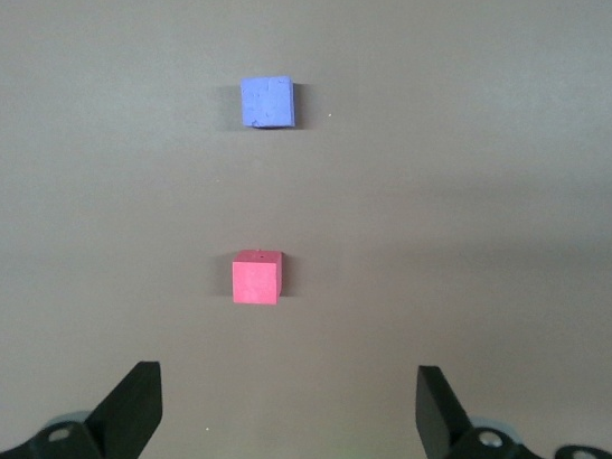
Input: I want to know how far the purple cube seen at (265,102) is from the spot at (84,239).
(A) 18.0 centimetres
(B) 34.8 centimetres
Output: B
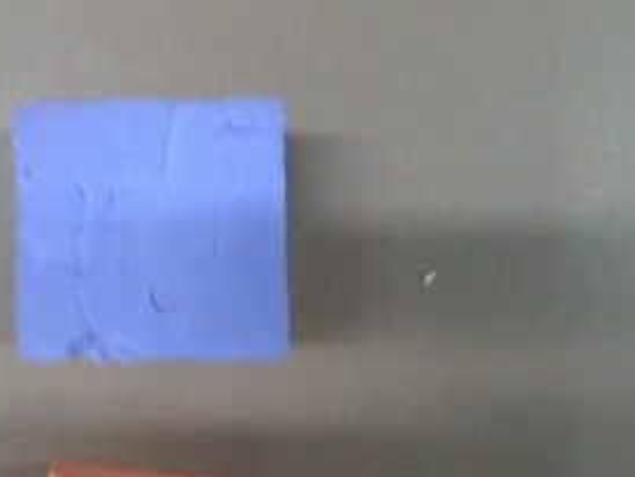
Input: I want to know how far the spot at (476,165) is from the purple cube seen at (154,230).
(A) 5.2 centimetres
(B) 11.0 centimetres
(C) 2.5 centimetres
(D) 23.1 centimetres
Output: B
